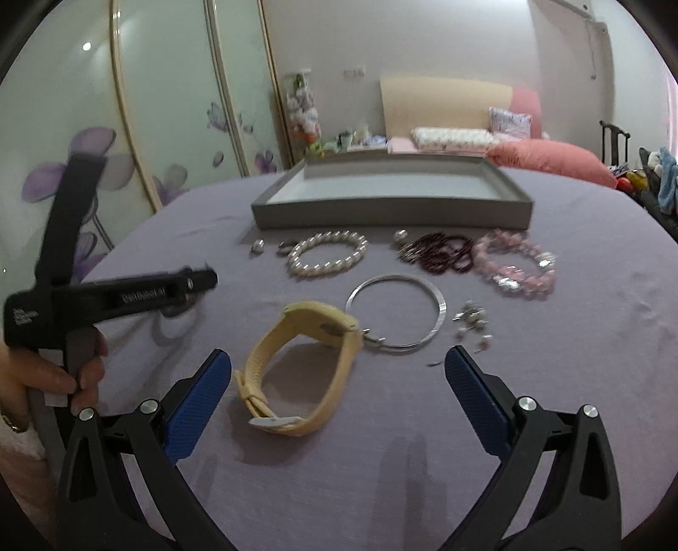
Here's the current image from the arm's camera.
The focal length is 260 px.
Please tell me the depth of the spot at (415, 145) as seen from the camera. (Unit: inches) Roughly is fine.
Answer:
68
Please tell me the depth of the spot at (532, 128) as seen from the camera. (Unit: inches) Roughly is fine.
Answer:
62
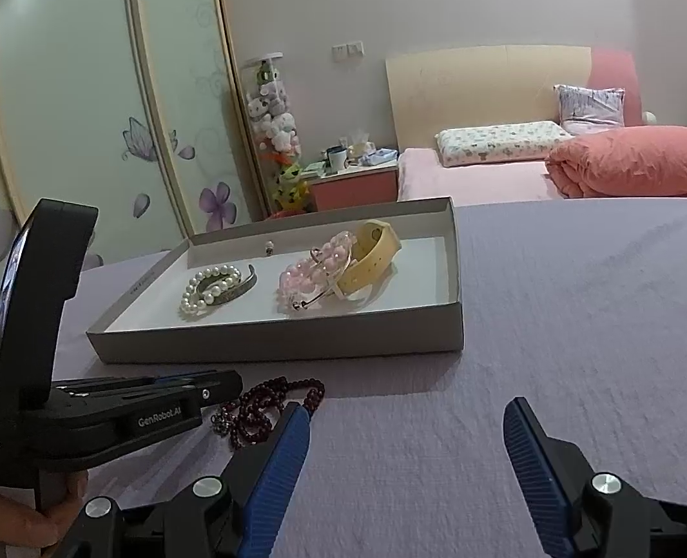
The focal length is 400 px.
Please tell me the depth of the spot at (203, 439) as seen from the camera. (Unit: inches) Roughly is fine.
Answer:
9
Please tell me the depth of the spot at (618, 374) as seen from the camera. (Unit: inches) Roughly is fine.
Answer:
7
